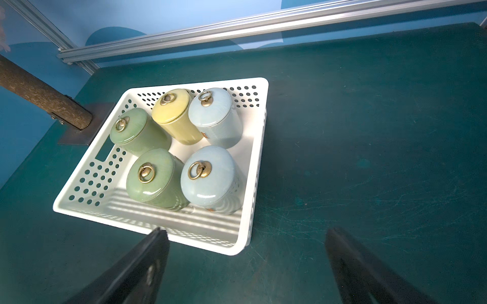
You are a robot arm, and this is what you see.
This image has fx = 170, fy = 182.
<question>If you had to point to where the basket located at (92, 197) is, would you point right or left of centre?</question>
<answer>left</answer>
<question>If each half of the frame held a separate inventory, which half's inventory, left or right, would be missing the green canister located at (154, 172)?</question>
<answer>right</answer>
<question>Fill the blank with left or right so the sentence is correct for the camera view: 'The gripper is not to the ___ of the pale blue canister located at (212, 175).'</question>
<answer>left</answer>
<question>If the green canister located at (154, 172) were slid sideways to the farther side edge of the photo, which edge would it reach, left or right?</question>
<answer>right</answer>
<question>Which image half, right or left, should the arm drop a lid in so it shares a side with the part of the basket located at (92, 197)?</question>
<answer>left</answer>
